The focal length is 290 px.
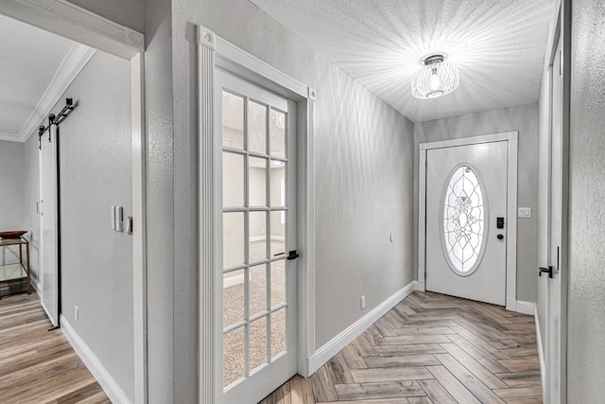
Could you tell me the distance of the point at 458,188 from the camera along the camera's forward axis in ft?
12.5

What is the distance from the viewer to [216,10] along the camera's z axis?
1.50 meters

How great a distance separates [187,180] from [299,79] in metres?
1.15

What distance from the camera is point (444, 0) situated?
166cm

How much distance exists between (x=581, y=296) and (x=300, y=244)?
1535 mm

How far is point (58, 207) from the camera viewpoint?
279 centimetres

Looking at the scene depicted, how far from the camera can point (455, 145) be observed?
12.5 ft

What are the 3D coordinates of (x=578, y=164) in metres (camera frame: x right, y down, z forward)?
(0.86, -0.12, 0.91)

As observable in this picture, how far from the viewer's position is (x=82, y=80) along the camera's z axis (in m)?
2.28

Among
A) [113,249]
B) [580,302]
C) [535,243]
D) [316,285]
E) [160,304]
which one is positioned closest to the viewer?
[580,302]

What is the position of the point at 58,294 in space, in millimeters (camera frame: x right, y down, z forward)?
(-2428, 920, 2900)

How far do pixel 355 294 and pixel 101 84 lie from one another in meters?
2.61

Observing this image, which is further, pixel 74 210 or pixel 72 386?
pixel 74 210

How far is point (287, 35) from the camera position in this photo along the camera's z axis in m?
1.96

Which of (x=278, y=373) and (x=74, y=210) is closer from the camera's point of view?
(x=278, y=373)

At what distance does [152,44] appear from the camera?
4.63ft

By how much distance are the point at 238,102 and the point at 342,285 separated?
1.72 metres

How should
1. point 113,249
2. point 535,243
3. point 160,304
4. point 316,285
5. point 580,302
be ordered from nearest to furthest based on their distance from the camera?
point 580,302
point 160,304
point 113,249
point 316,285
point 535,243

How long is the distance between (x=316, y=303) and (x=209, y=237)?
1134 millimetres

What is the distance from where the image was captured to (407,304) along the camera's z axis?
11.8 ft

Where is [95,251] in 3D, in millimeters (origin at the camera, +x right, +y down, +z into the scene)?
(-1513, 358, 2129)

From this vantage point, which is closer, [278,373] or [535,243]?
[278,373]

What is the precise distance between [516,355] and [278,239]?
223 cm
